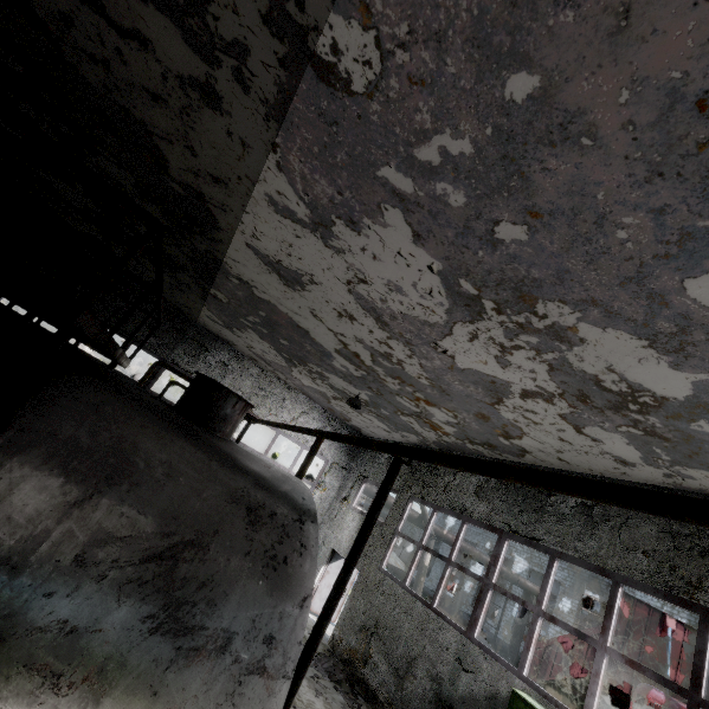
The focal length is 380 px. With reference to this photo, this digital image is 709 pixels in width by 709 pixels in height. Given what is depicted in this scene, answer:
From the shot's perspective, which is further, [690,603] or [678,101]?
[690,603]

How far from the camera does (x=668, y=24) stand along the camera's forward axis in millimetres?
2174

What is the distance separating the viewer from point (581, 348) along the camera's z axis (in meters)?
5.02

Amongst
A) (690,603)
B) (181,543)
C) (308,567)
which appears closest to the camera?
(181,543)

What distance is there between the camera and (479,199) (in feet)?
12.5

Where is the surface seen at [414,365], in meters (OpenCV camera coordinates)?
(1.30, 0.22, 8.15)

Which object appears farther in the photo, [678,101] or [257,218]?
[257,218]

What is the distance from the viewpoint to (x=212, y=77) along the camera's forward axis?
4.15 metres

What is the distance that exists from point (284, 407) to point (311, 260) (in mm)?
10945

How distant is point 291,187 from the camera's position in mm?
5102

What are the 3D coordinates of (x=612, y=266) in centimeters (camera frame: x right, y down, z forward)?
(256, -88, 373)

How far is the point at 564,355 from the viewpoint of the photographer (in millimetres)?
5331

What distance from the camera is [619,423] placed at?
613 cm

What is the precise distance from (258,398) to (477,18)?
48.9 feet

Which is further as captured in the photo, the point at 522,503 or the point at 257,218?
the point at 522,503

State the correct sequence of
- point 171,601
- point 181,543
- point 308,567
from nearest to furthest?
1. point 171,601
2. point 181,543
3. point 308,567

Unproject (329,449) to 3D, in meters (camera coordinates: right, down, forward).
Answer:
(-1.12, 4.25, 17.18)

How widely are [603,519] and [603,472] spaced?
36.7 inches

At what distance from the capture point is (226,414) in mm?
4083

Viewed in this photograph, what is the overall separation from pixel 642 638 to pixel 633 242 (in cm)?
1510

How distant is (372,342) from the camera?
324 inches

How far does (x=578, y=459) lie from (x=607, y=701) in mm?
11538

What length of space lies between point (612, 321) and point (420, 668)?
923 centimetres
